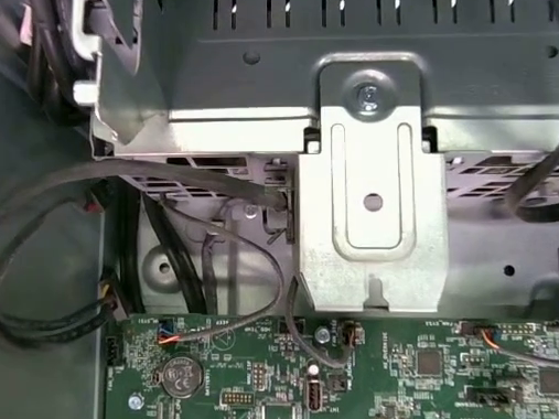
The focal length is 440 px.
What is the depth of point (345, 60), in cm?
14.5
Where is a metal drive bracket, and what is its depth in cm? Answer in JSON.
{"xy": [372, 191], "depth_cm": 14.0}
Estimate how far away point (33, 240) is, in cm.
17.1
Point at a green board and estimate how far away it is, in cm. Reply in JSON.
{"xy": [428, 406], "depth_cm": 21.7}
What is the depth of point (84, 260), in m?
0.213
